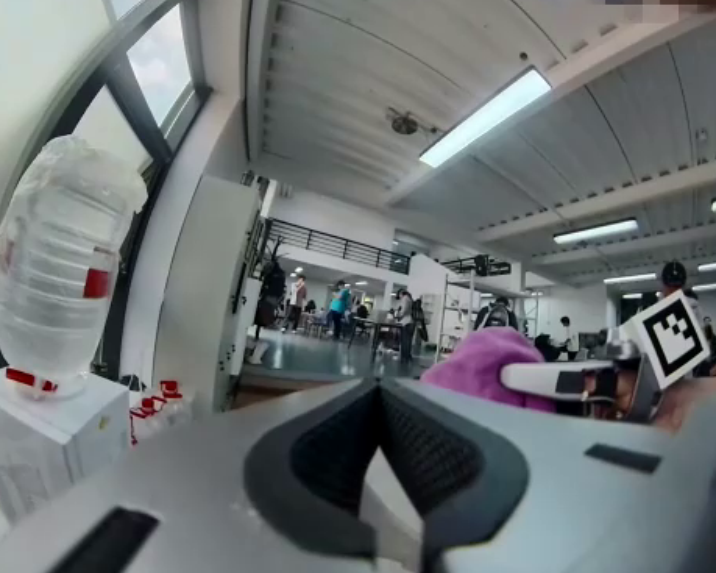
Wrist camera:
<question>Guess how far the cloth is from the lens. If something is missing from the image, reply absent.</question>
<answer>Depth: 0.21 meters.</answer>
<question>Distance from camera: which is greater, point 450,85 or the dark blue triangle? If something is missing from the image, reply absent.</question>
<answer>absent</answer>
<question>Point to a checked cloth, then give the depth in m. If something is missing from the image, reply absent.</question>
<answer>absent</answer>
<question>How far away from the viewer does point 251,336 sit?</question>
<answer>Approximately 3.00 meters.</answer>
